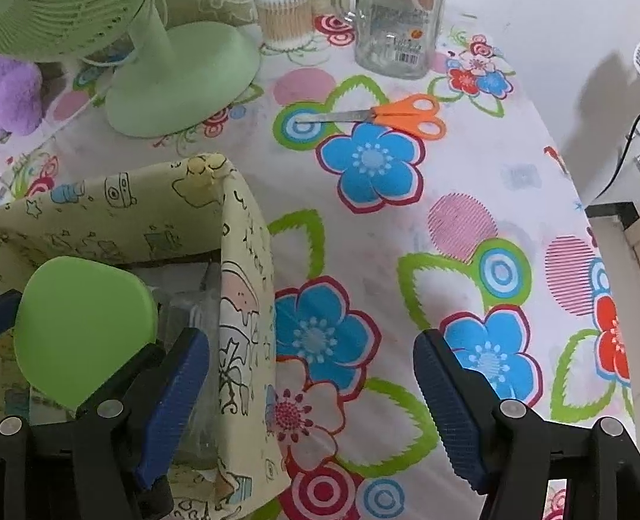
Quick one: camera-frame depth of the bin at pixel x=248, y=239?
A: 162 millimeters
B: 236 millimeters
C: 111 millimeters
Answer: A
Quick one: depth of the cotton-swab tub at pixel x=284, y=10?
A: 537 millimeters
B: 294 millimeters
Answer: B
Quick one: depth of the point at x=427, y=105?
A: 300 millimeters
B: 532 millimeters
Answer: A
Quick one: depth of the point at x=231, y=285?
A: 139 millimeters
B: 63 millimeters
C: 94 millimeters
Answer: A
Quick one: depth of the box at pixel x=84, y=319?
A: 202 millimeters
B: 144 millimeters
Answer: B
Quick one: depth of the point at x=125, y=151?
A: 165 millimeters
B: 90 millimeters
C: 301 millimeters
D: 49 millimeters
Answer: C
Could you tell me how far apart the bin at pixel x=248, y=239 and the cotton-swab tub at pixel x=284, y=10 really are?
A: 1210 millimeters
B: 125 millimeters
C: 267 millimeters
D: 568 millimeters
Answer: C
